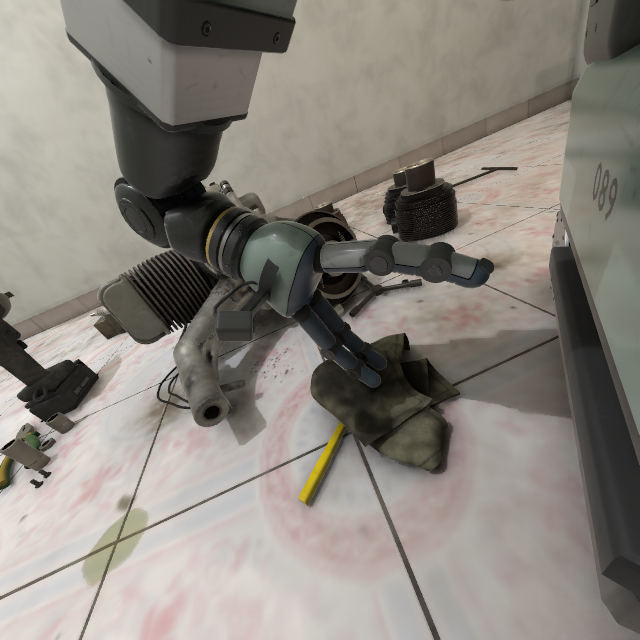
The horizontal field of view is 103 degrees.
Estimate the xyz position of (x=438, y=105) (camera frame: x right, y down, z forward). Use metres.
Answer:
(0.692, -1.253, 1.486)

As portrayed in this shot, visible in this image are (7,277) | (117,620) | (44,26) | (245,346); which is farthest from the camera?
(7,277)

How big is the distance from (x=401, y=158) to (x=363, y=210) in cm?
69.3

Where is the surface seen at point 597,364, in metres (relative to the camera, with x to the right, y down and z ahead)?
(0.172, 0.028, 0.157)

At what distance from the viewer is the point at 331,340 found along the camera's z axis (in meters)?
0.248

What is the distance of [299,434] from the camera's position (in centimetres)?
32.4

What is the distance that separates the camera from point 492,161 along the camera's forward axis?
107.3 centimetres

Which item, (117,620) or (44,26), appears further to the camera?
(44,26)

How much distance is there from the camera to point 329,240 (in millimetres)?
517

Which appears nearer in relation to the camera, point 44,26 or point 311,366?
point 311,366

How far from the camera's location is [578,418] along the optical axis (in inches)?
6.04

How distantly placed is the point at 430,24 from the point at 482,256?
1626 mm

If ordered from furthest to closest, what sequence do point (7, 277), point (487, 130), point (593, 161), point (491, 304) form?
point (487, 130), point (7, 277), point (491, 304), point (593, 161)

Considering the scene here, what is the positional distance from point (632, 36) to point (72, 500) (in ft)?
2.378

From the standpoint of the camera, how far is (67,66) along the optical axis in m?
1.094

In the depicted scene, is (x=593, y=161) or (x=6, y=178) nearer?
(x=593, y=161)

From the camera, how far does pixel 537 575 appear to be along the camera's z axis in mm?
170

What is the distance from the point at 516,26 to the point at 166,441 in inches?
96.40

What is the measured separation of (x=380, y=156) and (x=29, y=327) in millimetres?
2336

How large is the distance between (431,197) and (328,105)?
45.75 inches

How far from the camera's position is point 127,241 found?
1.438m

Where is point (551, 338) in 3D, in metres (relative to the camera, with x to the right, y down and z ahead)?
(0.281, 0.022, 0.309)

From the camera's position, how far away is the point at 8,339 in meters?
0.538
